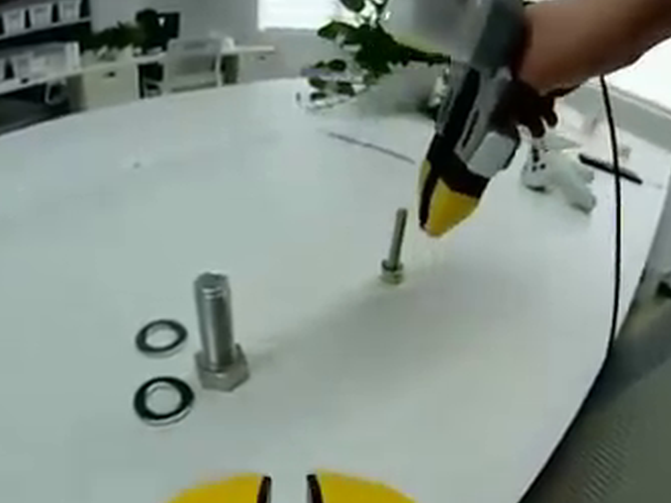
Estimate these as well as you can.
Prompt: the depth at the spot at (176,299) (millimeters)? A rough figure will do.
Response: about 307 millimetres

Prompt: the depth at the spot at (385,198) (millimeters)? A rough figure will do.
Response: about 504 millimetres

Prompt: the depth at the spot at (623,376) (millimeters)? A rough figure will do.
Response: about 271 millimetres

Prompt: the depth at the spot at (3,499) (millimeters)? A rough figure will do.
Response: about 143 millimetres

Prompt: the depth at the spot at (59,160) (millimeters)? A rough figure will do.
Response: about 589 millimetres

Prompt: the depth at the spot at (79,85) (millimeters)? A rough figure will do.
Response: about 2326 millimetres

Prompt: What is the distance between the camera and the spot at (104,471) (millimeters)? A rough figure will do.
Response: about 176 millimetres

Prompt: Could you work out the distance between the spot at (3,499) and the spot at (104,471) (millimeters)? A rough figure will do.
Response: about 63 millimetres

